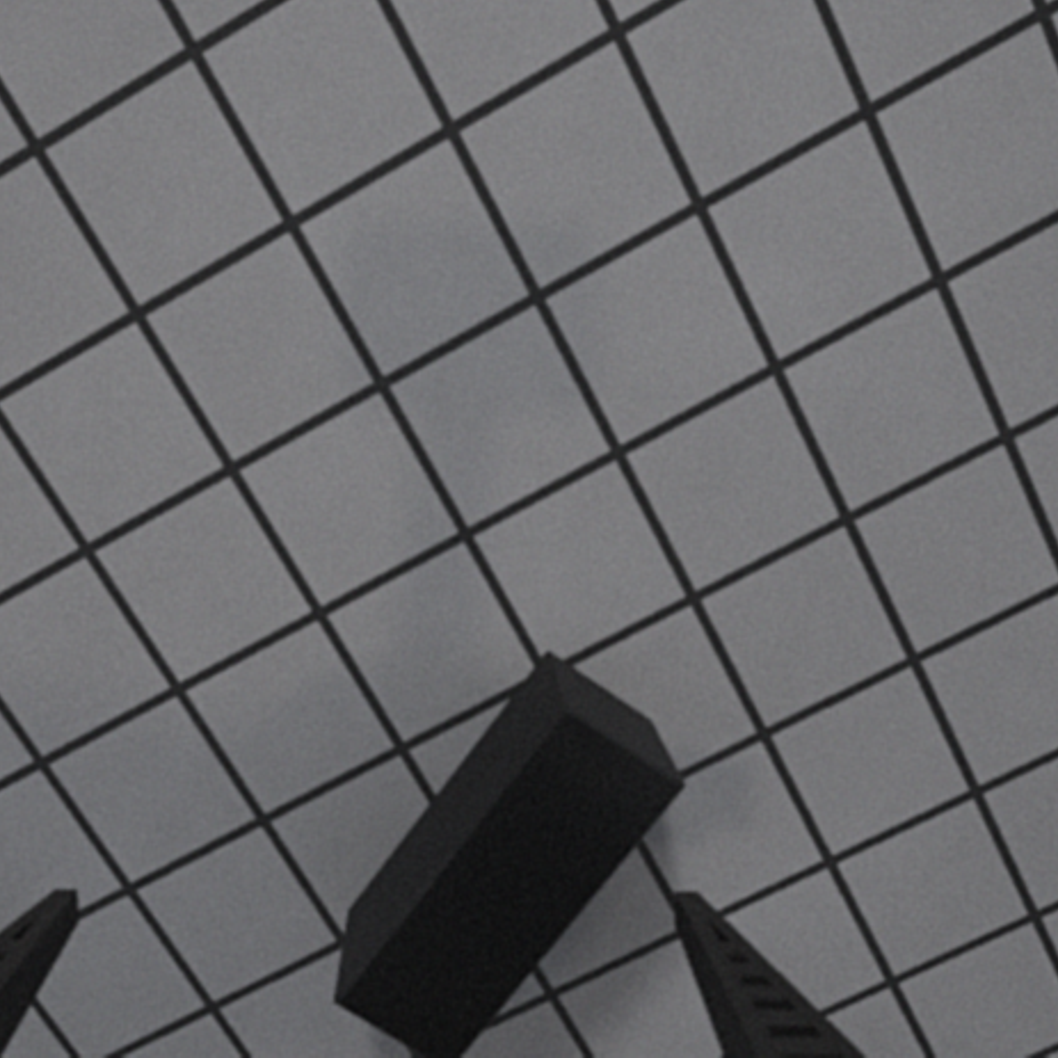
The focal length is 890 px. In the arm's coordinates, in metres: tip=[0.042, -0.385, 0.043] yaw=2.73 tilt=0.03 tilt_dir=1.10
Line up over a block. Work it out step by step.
Block: at (503, 860)
Where the gripper would land: (396, 731)
Offset right in the picture ≈ 0.024 m
Offset up in the picture ≈ -0.013 m
Picture right, in the arm's axes = (cos(yaw), sin(yaw)) = (cos(2.73), sin(2.73)) = (-0.916, 0.400)
Picture up, in the arm's axes = (-sin(yaw), cos(yaw)) = (-0.400, -0.916)
Move = offset right × picture right + offset up × picture up = 0.024 × (-0.916, 0.400) + (-0.013) × (-0.400, -0.916) = (-0.017, 0.022) m
Target = tip + move = (0.042, -0.385) + (-0.017, 0.022) = (0.025, -0.363) m
Length of the move = √((-0.017)² + 0.022²) = 0.028 m
Already lined up (within 0.02 m)? 0.028 ≥ 0.02, so no
